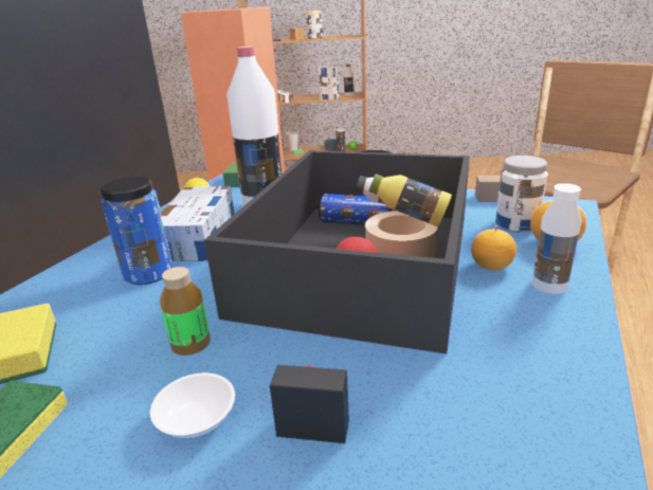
Could you estimate how much farther the can at pixel 348,209 is from the camera than the spot at pixel 307,421? Tell me briefly.
Looks like 41.2 cm.
What's the depth of the jar at pixel 135,229 in this frame? Tell me briefly.
It's roughly 69.1 cm from the lens.
please estimate depth for the spot at pixel 427,161
Tell me briefly.
Approximately 86.0 cm.
Distance between the spot at pixel 46,152 and the can at pixel 348,209 please
Tell me briefly.
About 64.3 cm.
Who is nearer to the camera, the spot at pixel 46,152 or the bottle at pixel 558,240? Tell me briefly.
That would be the bottle at pixel 558,240.
At what distance from the camera does the spot at pixel 279,370 appear? Tell me briefly.
About 45.0 cm.
what's the real distance the jar at pixel 135,229 to the spot at pixel 333,166
Tell me briefly.
39.0 cm or so.
Okay, the spot at pixel 323,405 versus the spot at pixel 333,166: which one's closer to the camera? Tell me briefly.
The nearer one is the spot at pixel 323,405.
